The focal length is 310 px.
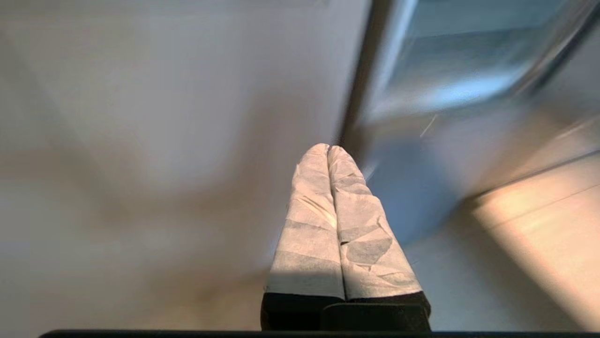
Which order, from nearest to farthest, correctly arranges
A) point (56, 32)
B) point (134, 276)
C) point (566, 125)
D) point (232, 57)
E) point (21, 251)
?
point (56, 32)
point (232, 57)
point (21, 251)
point (134, 276)
point (566, 125)

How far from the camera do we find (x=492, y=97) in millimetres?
767

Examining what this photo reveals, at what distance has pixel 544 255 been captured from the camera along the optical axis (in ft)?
4.611

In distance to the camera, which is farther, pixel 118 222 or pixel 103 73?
pixel 118 222

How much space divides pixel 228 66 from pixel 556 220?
1.814m

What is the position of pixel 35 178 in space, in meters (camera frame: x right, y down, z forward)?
(-0.430, 0.015, 0.511)

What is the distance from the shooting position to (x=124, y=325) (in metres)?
1.061

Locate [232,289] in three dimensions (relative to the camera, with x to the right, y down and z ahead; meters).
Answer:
(-0.251, 0.467, 1.201)

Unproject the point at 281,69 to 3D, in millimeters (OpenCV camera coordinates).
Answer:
(-27, -175, 538)

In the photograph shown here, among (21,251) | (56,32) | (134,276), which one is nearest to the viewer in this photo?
(56,32)

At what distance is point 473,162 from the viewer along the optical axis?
3.316ft

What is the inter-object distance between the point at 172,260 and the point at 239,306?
0.414 metres

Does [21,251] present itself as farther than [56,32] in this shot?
Yes

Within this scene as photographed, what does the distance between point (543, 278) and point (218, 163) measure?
4.945ft

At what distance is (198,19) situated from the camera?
427mm

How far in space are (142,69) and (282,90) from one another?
0.234 m

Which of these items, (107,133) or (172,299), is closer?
(107,133)

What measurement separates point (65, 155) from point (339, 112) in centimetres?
51.7

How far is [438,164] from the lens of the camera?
0.898m

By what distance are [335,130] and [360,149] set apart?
7.9cm

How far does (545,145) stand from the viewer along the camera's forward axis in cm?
131.1

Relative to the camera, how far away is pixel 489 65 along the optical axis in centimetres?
77.4

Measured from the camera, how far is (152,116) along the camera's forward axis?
50.8 centimetres
